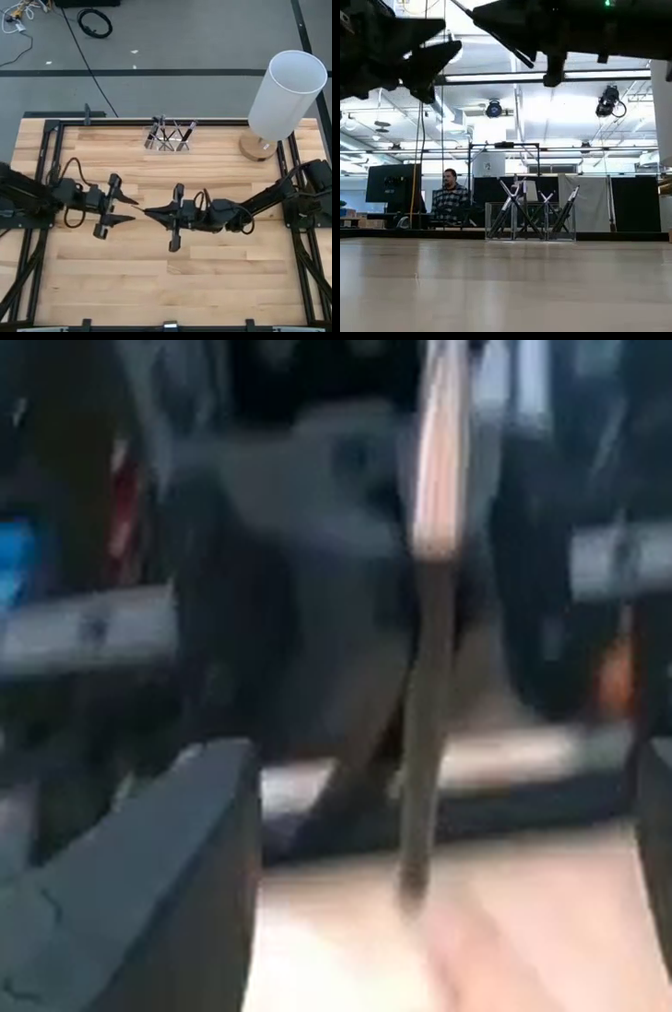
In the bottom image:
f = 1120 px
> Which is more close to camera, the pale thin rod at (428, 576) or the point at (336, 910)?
The pale thin rod at (428, 576).
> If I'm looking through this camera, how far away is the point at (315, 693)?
Roughly 16.3cm.
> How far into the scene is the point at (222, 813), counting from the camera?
Roughly 9.0cm.
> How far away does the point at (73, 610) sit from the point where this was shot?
Roughly 20.3cm.
